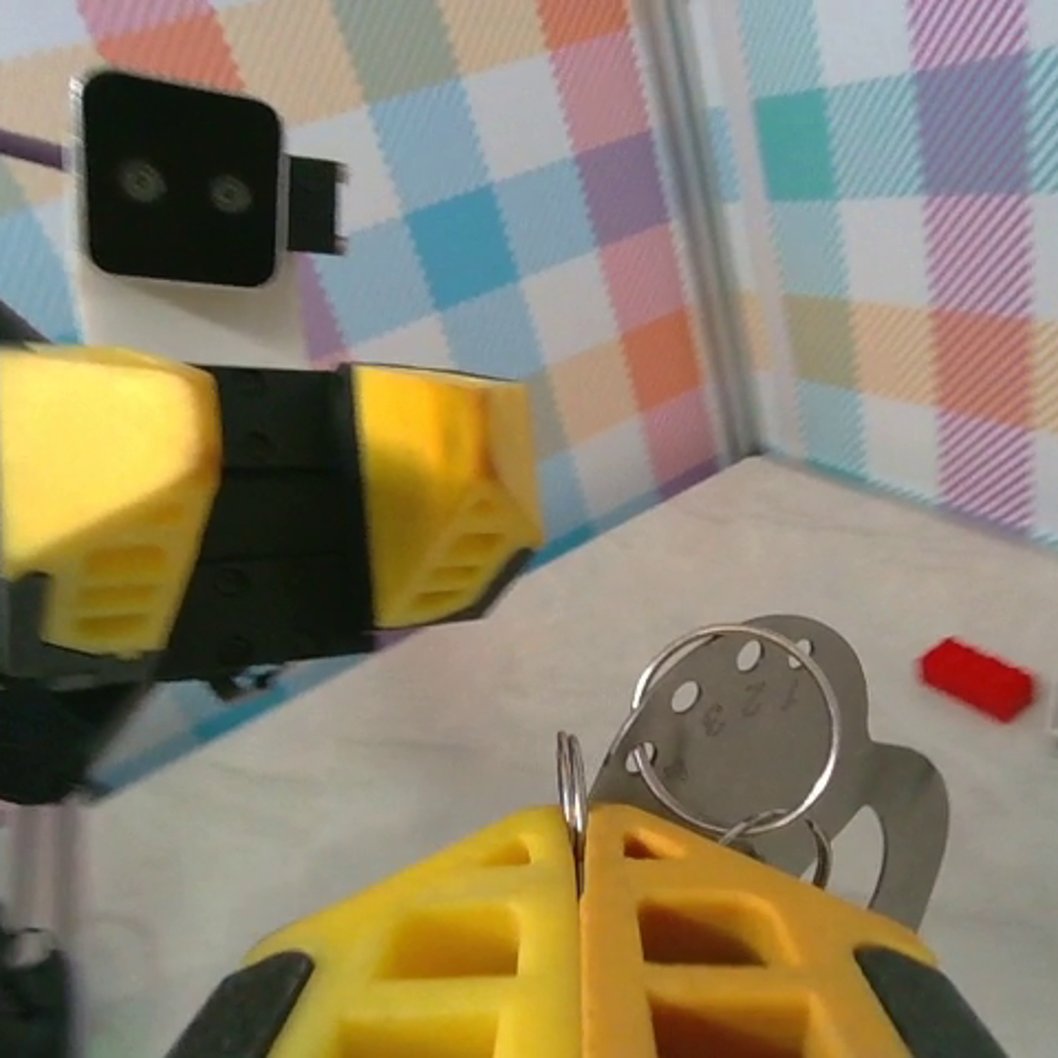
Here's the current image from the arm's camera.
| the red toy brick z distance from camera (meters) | 0.52 |
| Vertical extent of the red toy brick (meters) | 0.02 |
